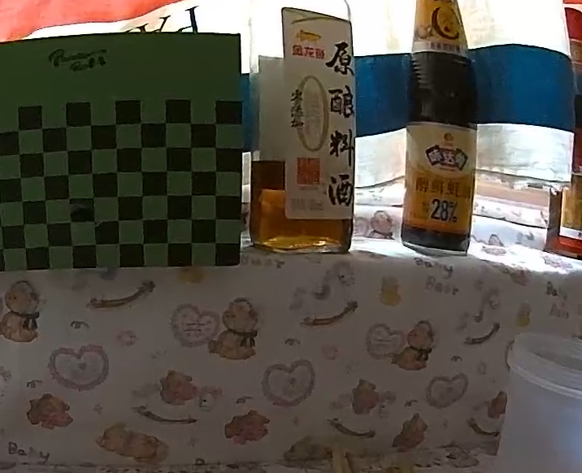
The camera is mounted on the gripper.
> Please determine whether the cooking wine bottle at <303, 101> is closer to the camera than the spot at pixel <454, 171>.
yep
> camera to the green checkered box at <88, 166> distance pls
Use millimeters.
It's roughly 248 millimeters from the lens.
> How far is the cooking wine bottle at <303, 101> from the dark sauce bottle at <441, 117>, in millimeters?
Straight line: 127 millimeters.
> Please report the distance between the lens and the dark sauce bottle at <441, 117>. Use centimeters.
Maybe 37.6 centimeters.
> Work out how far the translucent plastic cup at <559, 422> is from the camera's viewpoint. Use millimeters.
Depth: 273 millimeters.
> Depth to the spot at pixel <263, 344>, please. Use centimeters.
30.5 centimeters from the camera.
